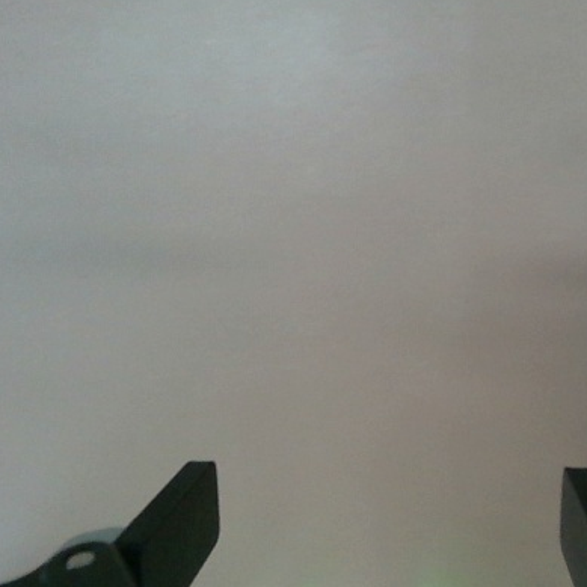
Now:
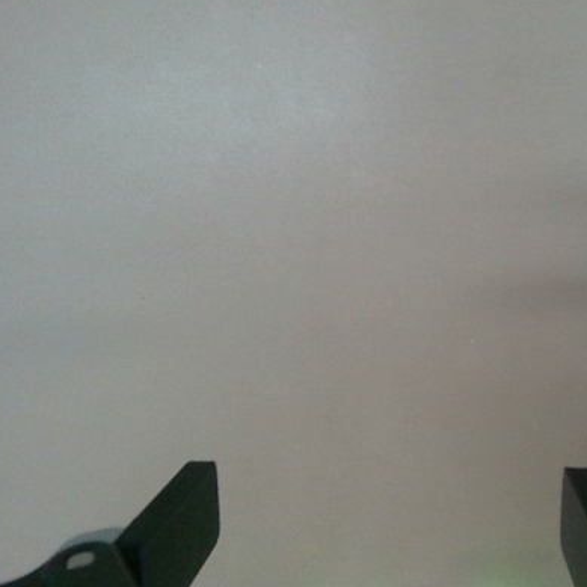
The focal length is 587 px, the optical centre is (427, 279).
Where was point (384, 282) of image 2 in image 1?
[335, 291]
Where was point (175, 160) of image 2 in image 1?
[120, 136]
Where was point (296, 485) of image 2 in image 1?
[233, 485]
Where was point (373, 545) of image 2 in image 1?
[308, 554]
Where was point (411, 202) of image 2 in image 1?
[369, 208]
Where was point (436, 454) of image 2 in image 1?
[379, 475]
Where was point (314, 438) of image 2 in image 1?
[253, 441]
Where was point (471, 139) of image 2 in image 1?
[441, 145]
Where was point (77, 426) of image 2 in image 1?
[17, 398]
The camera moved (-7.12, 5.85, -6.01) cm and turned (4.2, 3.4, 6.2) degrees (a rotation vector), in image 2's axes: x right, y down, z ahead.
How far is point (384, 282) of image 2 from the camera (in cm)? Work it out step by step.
In image 1: (335, 291)
Lens distortion: small
With the camera's turn undone = (335, 291) rotated by (-4.2, -3.4, -6.2) degrees = (303, 346)
Disparity in x = 303 - 384 = -81 px
Pixels from centre = 303 - 427 = -124 px
Depth = (focal length · move right - pixels from centre · move ahead) / disparity = (587 · (-7.12) - (-124) · (-6.01)) / (-81) = (-4179.44 - 745.24) / (-81) = -4924.68 / (-81) = 60.8 cm
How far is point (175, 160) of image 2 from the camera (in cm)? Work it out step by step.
In image 1: (120, 136)
Lens distortion: small
With the camera's turn undone = (120, 136) rotated by (-4.2, -3.4, -6.2) degrees = (67, 213)
Disparity in x = 67 - 175 = -108 px
Pixels from centre = 67 - 427 = -360 px
Depth = (focal length · move right - pixels from centre · move ahead) / disparity = (587 · (-7.12) - (-360) · (-6.01)) / (-108) = (-4179.44 - 2163.6) / (-108) = -6343.04 / (-108) = 58.7 cm
